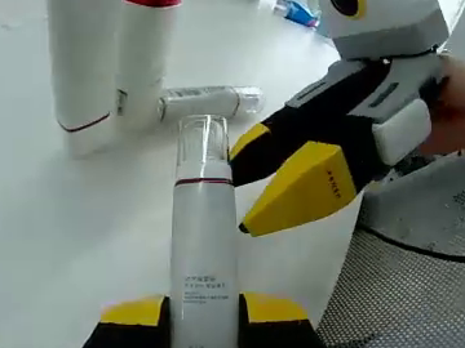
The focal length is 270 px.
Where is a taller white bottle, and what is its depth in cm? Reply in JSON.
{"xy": [141, 45], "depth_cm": 17.9}
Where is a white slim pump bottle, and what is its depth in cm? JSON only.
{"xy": [204, 271], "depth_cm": 10.1}
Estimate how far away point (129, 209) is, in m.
0.19
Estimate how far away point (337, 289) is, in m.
0.19
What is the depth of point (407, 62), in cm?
10.5
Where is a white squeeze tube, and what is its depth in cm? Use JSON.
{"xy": [85, 13], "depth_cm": 12.8}
